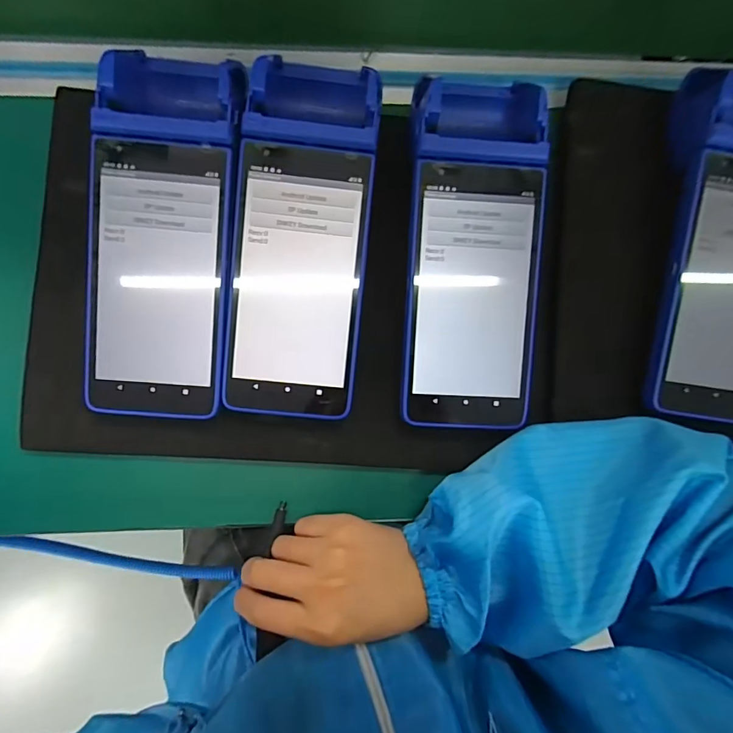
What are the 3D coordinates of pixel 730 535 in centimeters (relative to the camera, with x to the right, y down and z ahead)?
(19.3, 9.0, 23.4)

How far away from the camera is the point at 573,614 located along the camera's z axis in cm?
23.3

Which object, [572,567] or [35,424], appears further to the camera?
[35,424]

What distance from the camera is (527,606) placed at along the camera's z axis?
24.7cm

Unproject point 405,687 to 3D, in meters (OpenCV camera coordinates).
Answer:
(0.022, 0.180, 0.248)

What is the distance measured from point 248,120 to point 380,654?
335 mm

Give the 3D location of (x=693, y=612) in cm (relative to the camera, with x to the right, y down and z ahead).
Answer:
(17.3, 13.1, 23.4)

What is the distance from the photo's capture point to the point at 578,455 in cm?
26.6

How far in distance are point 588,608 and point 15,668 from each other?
5.781ft

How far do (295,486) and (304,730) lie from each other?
0.146m

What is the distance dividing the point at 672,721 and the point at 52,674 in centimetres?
179.6

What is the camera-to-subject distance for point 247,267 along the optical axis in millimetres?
267

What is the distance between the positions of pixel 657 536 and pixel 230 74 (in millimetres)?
349

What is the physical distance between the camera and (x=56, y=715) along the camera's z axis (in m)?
1.338

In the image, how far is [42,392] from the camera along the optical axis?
285 mm

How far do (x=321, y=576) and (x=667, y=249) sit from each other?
0.291m

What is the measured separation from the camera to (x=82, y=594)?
1.430 m

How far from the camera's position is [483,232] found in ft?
0.882

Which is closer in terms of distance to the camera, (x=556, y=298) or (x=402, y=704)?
(x=402, y=704)

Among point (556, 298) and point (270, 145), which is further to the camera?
point (556, 298)

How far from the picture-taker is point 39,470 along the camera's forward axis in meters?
0.328
